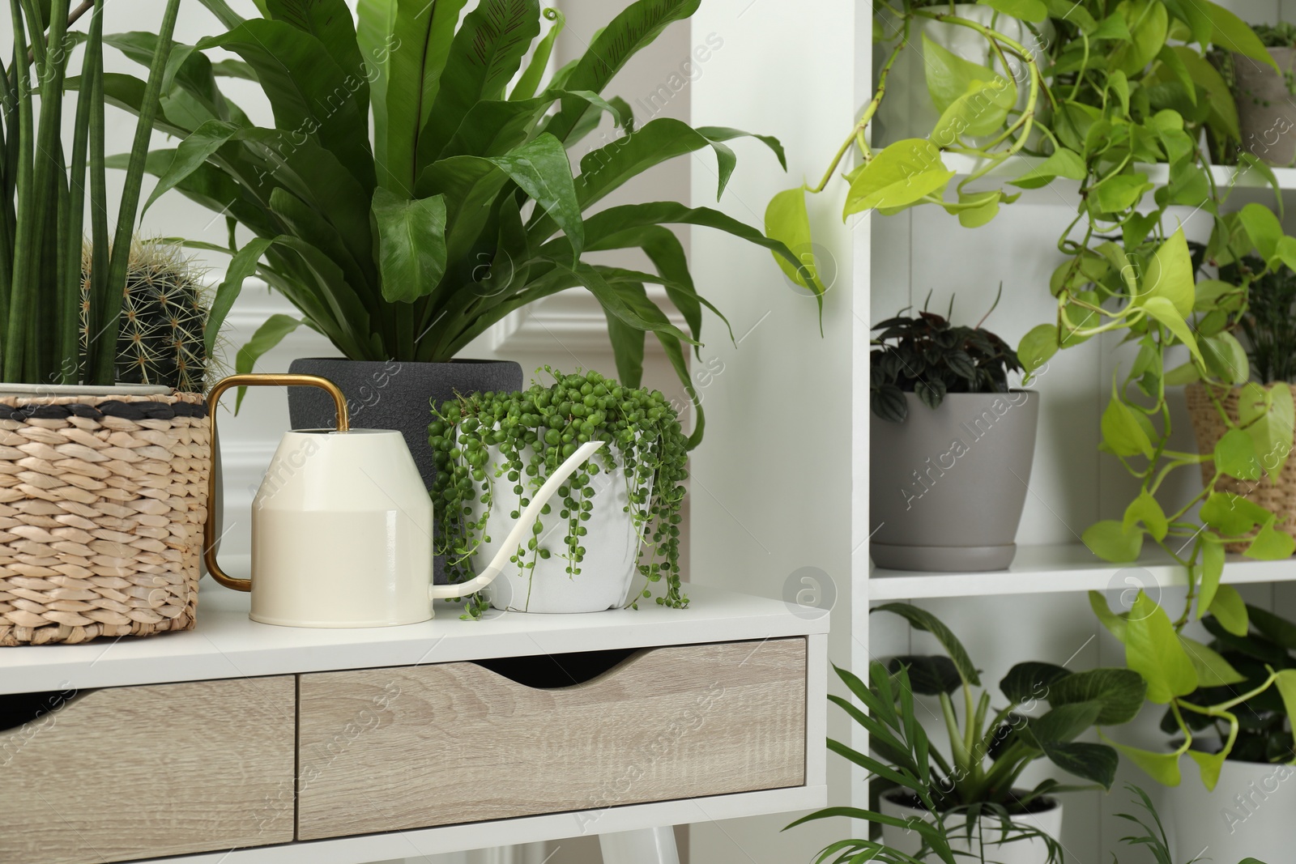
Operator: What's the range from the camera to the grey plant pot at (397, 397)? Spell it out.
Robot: one hundred twenty-three centimetres
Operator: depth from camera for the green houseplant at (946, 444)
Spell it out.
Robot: one hundred forty-nine centimetres
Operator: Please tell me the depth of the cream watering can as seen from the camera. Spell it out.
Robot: one hundred ten centimetres
